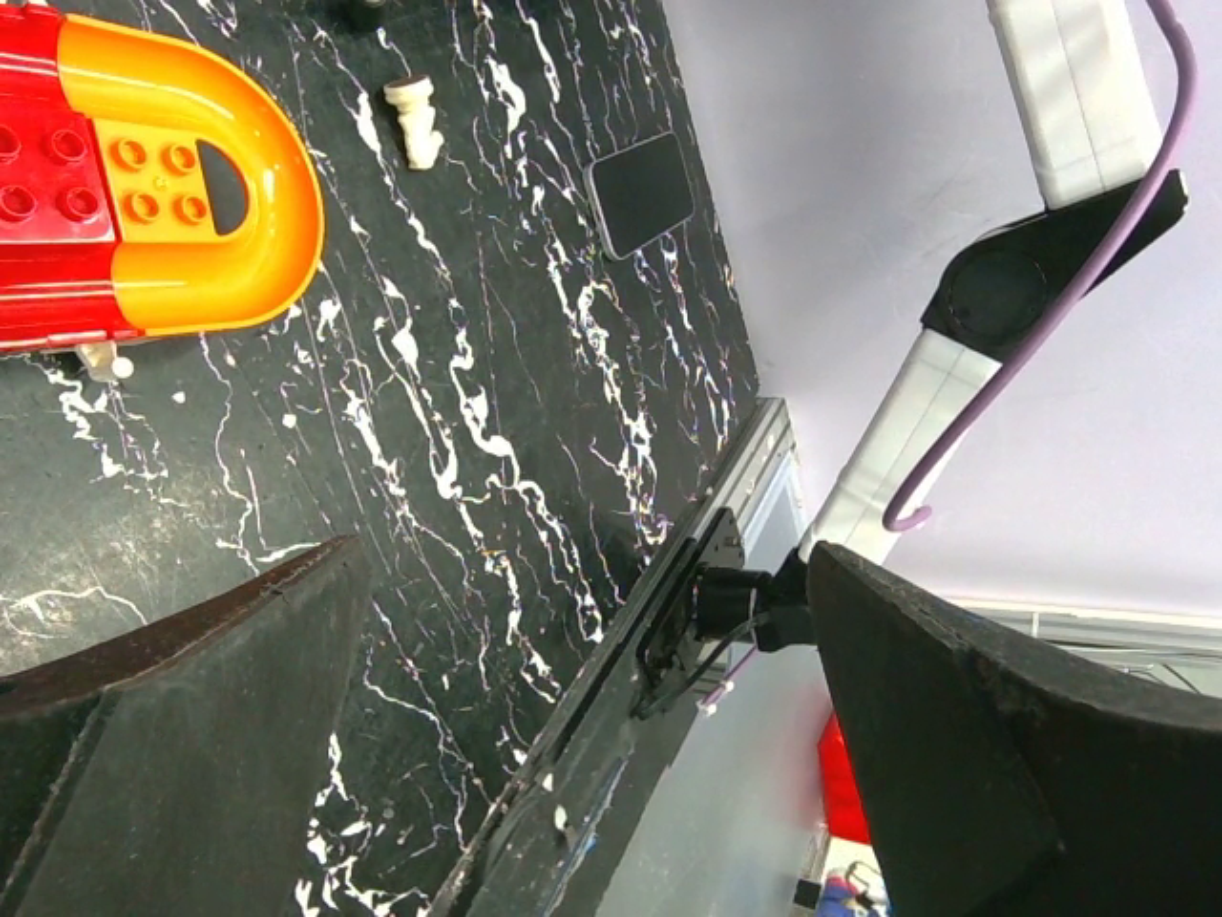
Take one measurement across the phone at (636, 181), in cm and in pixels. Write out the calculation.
Actual size ≈ 7.2 cm
Opposite edges: (625, 149), (657, 237)
Size in pixels = √((657 − 625)² + (237 − 149)²) = 94 px
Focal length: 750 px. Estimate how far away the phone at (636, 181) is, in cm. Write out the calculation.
Depth = focal length × actual size / size in pixels = 750 × 7.2 / 94 = 57.4 cm
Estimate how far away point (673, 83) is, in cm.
64.1
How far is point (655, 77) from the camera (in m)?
0.617
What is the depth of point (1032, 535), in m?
0.787
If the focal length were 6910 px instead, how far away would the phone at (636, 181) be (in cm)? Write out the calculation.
Depth = focal length × actual size / size in pixels = 6910 × 7.2 / 94 = 529.3 cm
